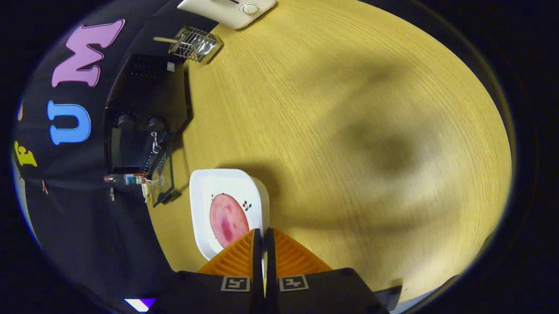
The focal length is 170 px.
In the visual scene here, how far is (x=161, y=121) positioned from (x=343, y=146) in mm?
312

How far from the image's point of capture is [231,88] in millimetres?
243

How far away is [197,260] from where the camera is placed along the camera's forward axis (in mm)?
365

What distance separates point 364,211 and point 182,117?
356mm

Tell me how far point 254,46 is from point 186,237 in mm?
531

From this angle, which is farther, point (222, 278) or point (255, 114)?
point (255, 114)

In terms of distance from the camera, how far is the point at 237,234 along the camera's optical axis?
18.4cm

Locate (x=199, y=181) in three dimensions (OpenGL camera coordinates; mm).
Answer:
(-120, -42, -236)

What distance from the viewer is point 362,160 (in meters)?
0.14

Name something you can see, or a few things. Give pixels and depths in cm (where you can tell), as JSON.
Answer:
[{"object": "white toaster", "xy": [226, 0]}, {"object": "white plate", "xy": [202, 212], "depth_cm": 24.0}]

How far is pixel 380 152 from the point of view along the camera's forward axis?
13.2cm

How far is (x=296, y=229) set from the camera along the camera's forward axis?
183 mm

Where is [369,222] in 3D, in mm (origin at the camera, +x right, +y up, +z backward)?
(87, -70, -136)

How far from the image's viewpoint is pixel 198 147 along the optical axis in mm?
304

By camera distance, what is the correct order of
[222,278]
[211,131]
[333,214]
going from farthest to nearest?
[211,131]
[333,214]
[222,278]

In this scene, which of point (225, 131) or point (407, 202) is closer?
point (407, 202)

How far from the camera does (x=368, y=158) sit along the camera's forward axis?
0.14 meters

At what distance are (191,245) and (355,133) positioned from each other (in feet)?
1.58
